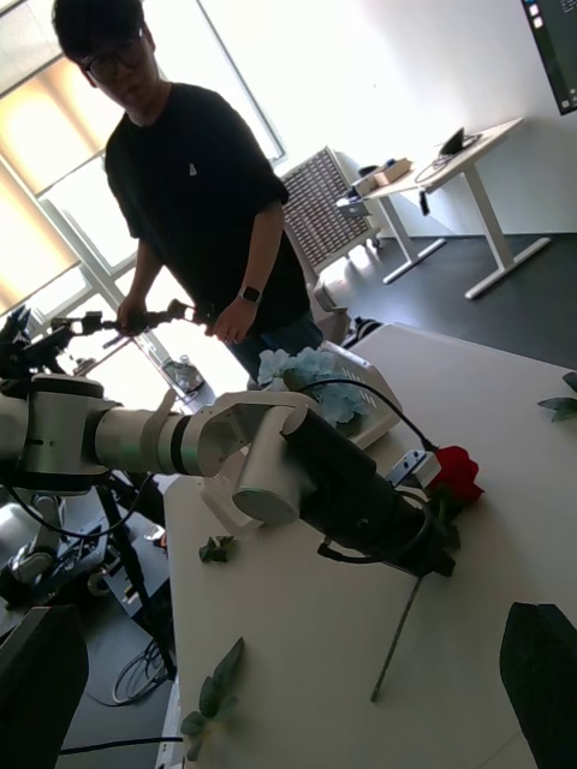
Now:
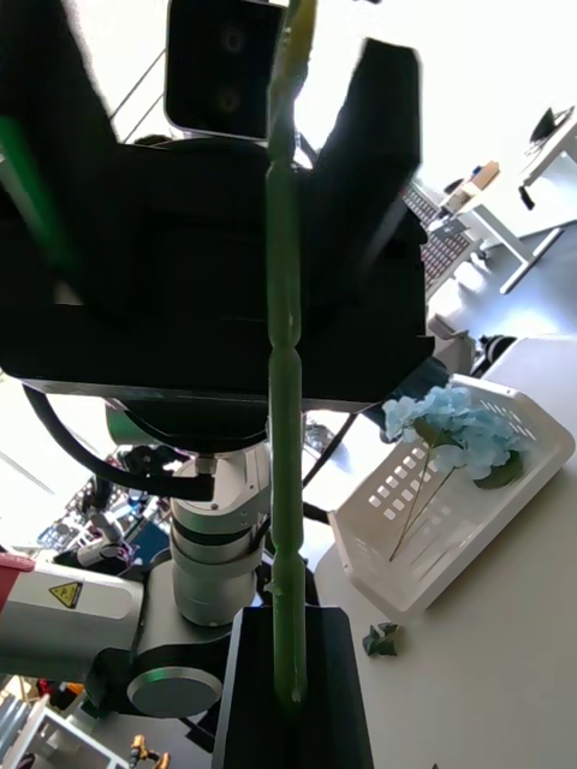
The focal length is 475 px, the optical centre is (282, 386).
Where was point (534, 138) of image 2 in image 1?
[443, 152]
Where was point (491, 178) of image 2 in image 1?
[400, 174]
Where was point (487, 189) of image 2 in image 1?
[395, 183]
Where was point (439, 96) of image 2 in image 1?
[376, 79]
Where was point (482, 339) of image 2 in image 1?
[357, 319]
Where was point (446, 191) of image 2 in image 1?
[360, 173]
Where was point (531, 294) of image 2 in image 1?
[408, 290]
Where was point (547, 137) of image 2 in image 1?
[453, 155]
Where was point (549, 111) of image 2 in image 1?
[462, 131]
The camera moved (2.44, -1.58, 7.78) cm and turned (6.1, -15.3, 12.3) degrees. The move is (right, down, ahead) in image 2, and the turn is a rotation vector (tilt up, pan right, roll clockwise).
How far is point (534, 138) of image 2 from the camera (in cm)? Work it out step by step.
Same point in image 1: (443, 152)
Lens distortion: small
Corrected for the turn = (443, 152) rotated by (-6.1, 15.3, -12.3) degrees = (532, 144)
Parallax in y = 144 - 138 = 6 px, too small to triangulate
Depth by eye ≈ 238.3 cm
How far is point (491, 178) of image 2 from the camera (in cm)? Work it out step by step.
Same point in image 1: (400, 174)
Lens distortion: small
Corrected for the turn = (400, 174) rotated by (-6.1, 15.3, -12.3) degrees = (490, 181)
Parallax in y = 181 - 178 = 3 px, too small to triangulate
Depth by eye ≈ 269.1 cm
